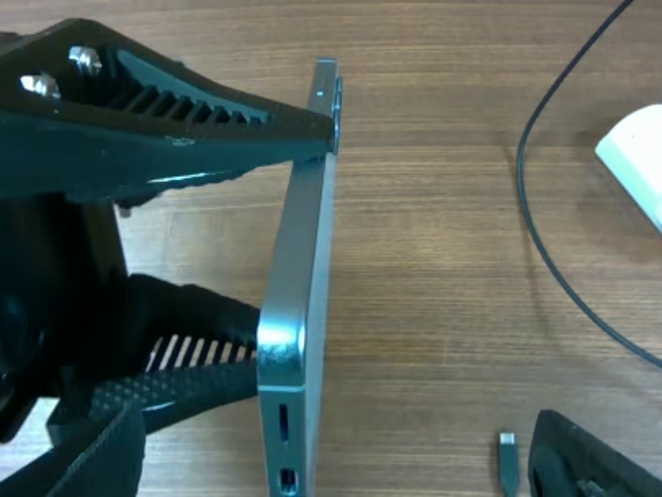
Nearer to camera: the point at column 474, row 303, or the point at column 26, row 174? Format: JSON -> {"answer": "point at column 26, row 174"}
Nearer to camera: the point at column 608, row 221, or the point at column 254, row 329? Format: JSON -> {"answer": "point at column 254, row 329"}
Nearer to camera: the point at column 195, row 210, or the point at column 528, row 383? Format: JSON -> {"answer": "point at column 528, row 383"}
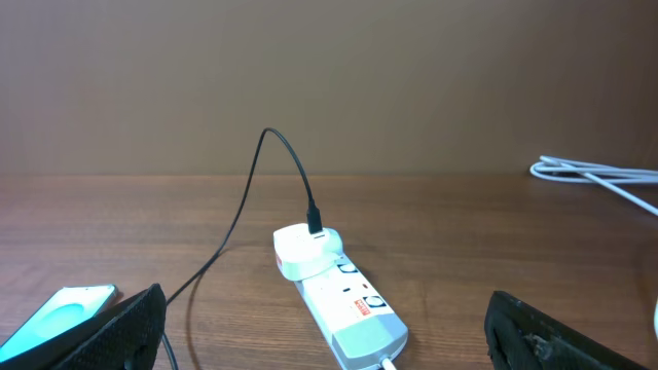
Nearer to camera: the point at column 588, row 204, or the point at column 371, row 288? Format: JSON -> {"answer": "point at column 371, row 288"}
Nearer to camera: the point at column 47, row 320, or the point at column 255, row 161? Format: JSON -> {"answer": "point at column 47, row 320"}
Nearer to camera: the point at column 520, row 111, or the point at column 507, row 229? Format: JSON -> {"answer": "point at column 507, row 229"}
